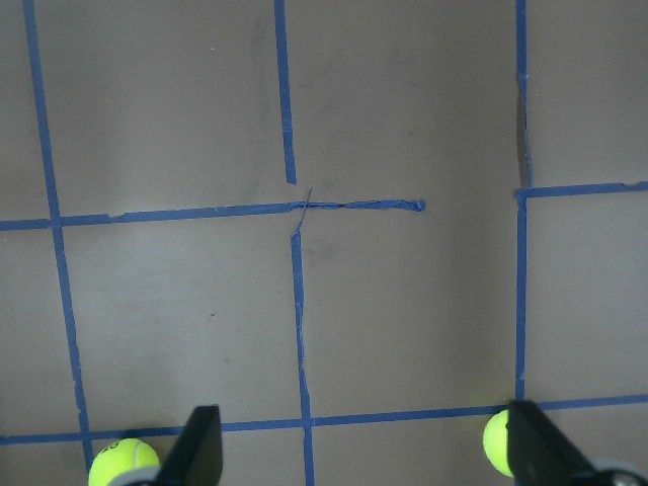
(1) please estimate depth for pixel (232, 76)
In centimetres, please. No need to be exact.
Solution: 47
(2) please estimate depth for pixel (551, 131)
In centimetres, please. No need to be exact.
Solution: 48
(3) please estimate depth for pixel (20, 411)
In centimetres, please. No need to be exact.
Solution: 51
